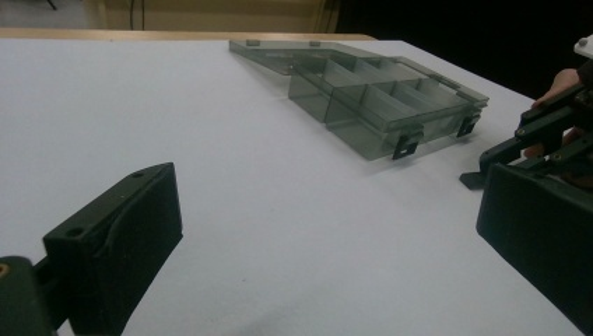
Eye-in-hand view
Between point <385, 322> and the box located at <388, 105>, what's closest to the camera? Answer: point <385, 322>
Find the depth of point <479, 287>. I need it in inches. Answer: roughly 7 inches
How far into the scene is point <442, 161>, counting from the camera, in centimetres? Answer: roughly 30 centimetres
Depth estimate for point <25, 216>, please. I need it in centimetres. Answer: roughly 16 centimetres
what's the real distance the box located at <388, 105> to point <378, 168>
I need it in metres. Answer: roughly 0.07 metres
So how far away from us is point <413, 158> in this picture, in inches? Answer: roughly 11 inches
